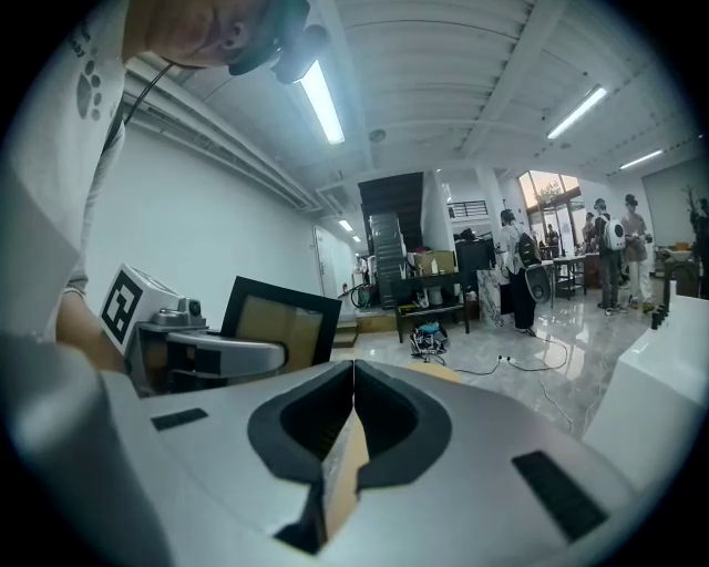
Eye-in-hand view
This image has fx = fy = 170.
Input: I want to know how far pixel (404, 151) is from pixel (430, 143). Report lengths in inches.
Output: 16.7 inches
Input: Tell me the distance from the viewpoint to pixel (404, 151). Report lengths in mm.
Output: 2233 millimeters
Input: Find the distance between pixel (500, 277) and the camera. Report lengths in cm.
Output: 180.4 centimeters
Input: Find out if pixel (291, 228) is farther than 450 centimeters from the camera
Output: No
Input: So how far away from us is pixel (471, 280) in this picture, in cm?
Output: 252.5 centimeters
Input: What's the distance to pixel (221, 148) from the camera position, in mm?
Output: 1262 millimeters
